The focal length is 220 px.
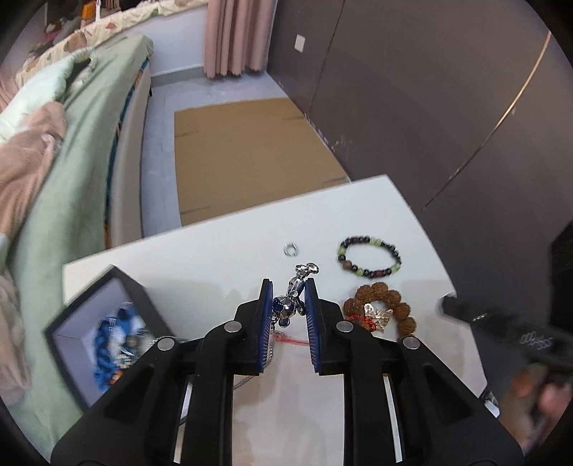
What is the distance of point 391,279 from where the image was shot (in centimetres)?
21.9

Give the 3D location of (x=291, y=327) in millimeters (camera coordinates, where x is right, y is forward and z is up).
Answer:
(4, 184, -87)

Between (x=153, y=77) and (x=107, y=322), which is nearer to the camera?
(x=107, y=322)

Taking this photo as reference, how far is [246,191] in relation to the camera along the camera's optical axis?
0.794 meters

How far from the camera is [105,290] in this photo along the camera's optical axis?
12.5 cm

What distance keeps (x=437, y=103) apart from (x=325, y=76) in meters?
0.581

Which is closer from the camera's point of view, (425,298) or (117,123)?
(425,298)

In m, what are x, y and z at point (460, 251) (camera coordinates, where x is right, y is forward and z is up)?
(0.512, 0.502, -0.063)

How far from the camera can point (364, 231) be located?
24.2 cm

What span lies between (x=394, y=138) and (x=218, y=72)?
120.6cm

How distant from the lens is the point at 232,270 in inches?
7.81

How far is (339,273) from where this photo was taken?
214 mm

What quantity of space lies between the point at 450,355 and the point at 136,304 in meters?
0.326

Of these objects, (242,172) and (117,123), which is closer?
(117,123)

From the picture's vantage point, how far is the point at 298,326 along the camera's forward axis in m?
0.185

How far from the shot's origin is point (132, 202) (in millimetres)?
503

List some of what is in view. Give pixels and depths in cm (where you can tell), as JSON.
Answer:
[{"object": "green-and-dark bead bracelet", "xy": [369, 256]}, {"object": "black tray", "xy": [141, 291]}, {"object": "red cord", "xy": [292, 340]}, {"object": "small silver ring", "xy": [290, 248]}, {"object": "white table", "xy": [201, 261], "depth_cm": 19.6}, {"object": "gold butterfly clip", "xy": [376, 314], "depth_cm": 19.4}]

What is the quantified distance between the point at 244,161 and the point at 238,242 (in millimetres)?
726
